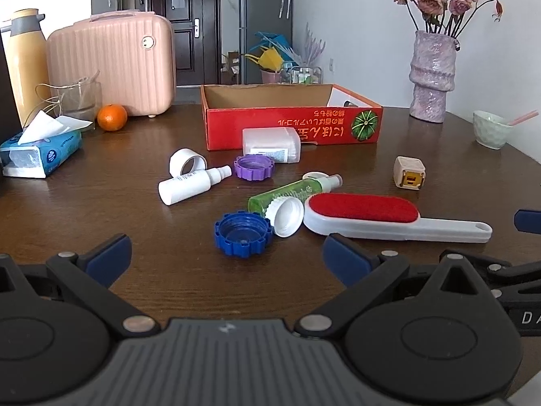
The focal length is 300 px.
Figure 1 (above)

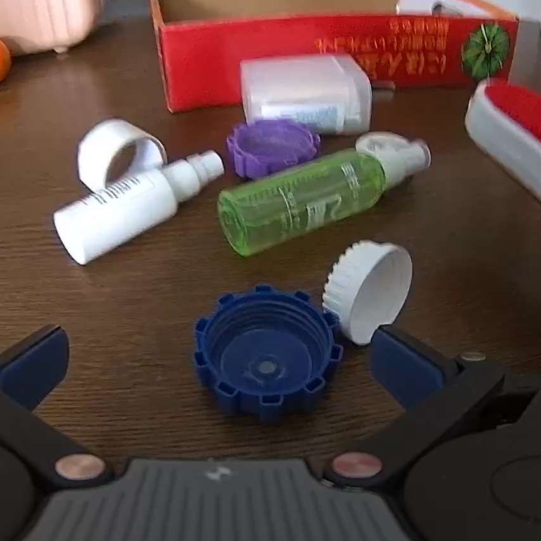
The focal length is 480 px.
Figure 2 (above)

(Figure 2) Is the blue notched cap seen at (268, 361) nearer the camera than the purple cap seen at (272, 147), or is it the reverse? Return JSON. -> {"answer": "blue notched cap"}
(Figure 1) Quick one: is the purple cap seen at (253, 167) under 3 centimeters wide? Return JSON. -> {"answer": false}
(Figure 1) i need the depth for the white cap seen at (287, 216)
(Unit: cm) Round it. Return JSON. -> {"answer_cm": 30}
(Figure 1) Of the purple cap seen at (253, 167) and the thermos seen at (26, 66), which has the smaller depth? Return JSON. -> {"answer": "purple cap"}
